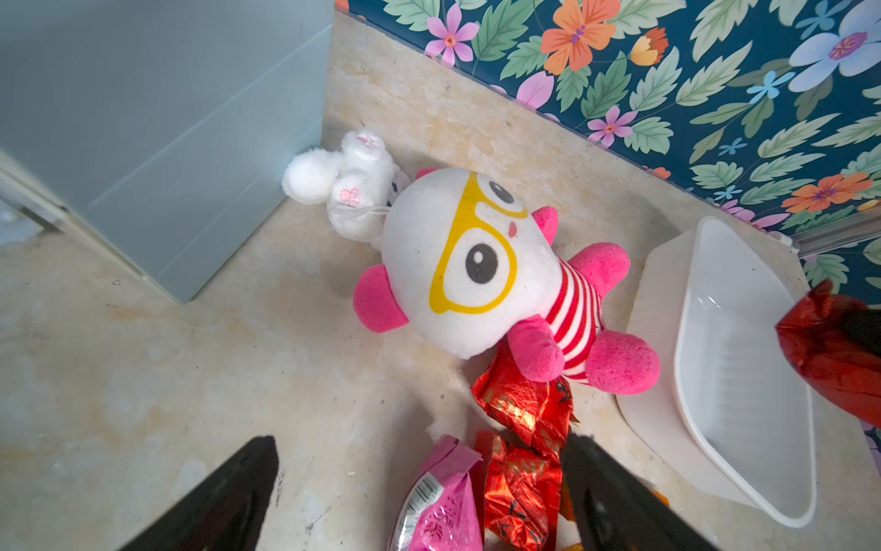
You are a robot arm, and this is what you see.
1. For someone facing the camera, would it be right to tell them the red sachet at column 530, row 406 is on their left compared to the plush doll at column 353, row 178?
yes
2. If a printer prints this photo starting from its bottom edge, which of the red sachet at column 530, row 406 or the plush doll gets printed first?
the red sachet
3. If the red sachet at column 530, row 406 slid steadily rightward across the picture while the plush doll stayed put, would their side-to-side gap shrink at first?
no
